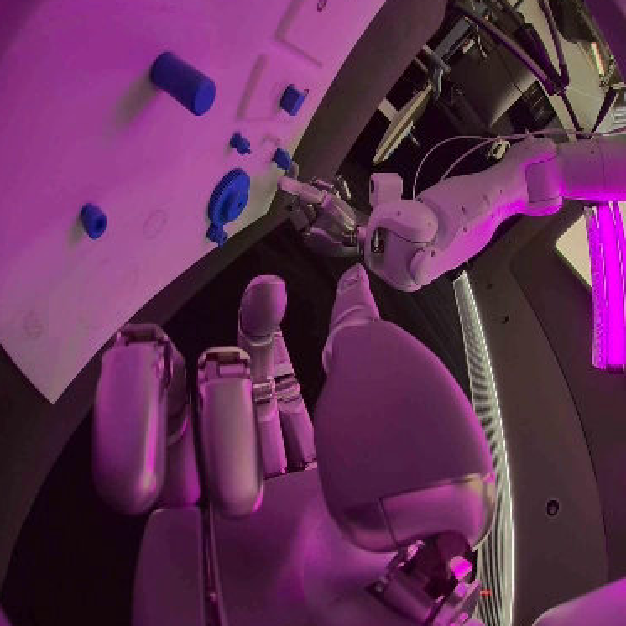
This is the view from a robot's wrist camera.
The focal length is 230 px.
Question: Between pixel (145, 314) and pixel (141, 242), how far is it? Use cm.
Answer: Estimated: 11.8 cm.

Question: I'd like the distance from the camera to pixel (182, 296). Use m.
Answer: It's roughly 0.327 m from the lens.

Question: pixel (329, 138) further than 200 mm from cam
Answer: Yes.

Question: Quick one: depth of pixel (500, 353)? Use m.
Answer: It's about 1.535 m away.

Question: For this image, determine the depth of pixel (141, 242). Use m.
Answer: 0.165 m, roughly.

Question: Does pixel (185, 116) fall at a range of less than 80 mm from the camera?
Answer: No.

